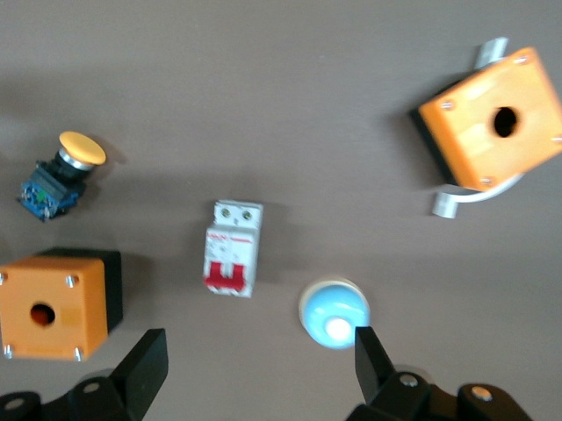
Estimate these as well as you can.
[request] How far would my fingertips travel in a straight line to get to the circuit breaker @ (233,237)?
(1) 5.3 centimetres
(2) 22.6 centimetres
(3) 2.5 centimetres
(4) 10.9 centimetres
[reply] 4
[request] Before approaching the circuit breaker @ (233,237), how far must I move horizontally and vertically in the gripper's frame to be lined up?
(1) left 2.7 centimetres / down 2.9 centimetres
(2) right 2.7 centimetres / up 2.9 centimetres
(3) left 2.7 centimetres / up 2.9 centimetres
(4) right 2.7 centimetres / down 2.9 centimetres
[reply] 3
